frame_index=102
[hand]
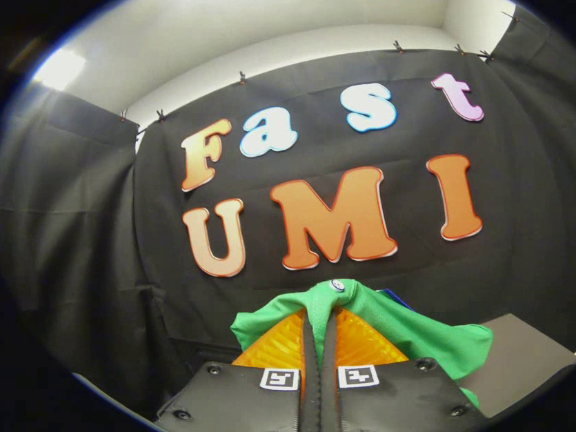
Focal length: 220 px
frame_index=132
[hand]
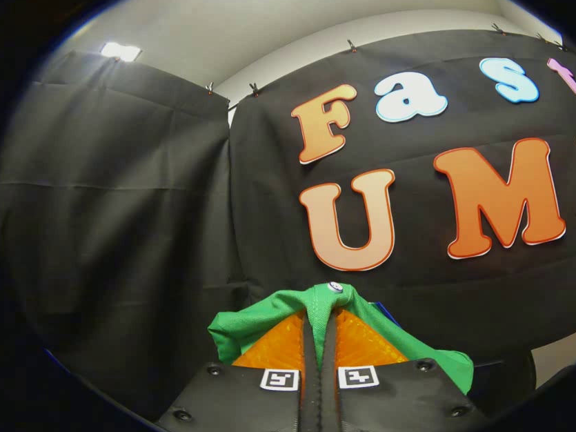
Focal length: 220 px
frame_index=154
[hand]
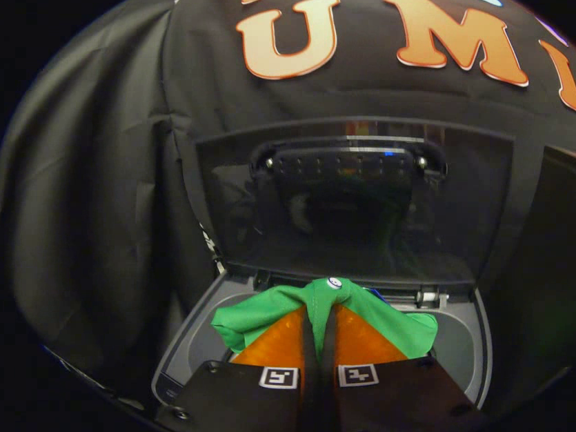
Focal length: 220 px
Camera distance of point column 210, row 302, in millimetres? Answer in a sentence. The camera is separated from point column 210, row 302 by 365 mm.
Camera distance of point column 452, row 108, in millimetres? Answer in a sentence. Point column 452, row 108 lies at roughly 351 mm from the camera.
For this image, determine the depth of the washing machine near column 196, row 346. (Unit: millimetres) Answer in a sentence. The washing machine near column 196, row 346 is at a depth of 283 mm.
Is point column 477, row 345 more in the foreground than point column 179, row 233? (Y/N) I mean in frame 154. Y
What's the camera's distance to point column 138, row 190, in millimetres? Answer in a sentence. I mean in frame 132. From where the picture was taken, point column 138, row 190 is about 538 mm away.
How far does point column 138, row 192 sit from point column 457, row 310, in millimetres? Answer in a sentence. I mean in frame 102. The direct distance between point column 457, row 310 and point column 138, row 192 works out to 1420 mm.
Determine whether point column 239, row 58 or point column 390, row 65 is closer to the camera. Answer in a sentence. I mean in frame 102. Of point column 239, row 58 and point column 390, row 65, nearest the camera position is point column 390, row 65.
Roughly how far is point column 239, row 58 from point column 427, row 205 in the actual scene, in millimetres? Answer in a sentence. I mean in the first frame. The distance from point column 239, row 58 to point column 427, row 205 is 1783 mm.
